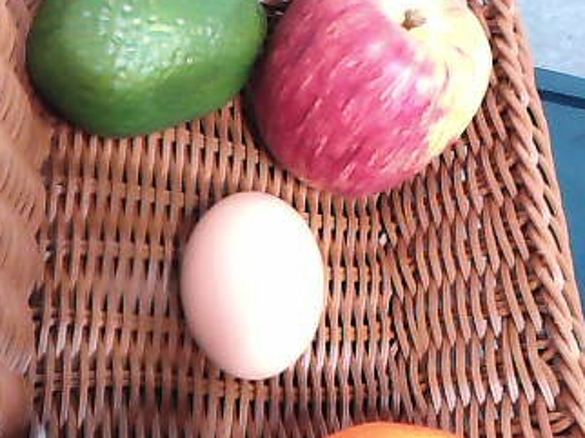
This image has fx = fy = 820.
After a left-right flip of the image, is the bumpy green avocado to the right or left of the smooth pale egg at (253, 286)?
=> right
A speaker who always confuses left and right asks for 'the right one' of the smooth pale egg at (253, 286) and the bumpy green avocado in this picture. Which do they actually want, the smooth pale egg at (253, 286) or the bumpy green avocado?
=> the bumpy green avocado
